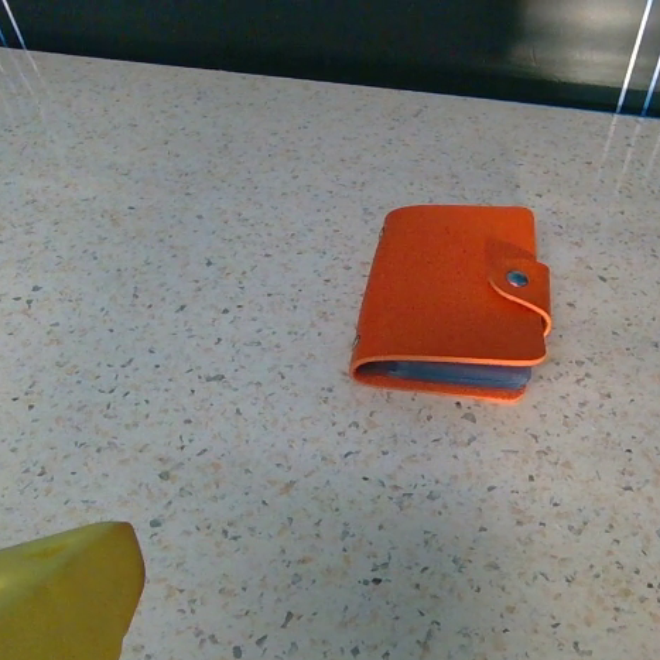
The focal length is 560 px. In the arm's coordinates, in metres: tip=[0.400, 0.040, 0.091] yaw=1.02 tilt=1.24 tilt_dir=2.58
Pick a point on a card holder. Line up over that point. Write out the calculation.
Card holder: pixel (450, 300)
Spot straight below the gripper: below the picture
Gap right in the picture ≈ 0.018 m
Gap up in the picture ≈ 0.137 m
Picture right, in the arm's axes = (cos(yaw), sin(yaw)) = (cos(1.02), sin(1.02)) = (0.523, 0.852)
Picture up, in the arm's axes = (-sin(yaw), cos(yaw)) = (-0.852, 0.523)
Move = gap right · picture right + gap up · picture up = 0.018 · (0.523, 0.852) + 0.137 · (-0.852, 0.523) = (-0.107, 0.087) m
Goal = tip + move = (0.400, 0.040) + (-0.107, 0.087) = (0.293, 0.127) m
Length of the move = √((-0.107)² + 0.087²) = 0.138 m
Lined up already (within 0.02 m)? 0.138 ≥ 0.02, so no
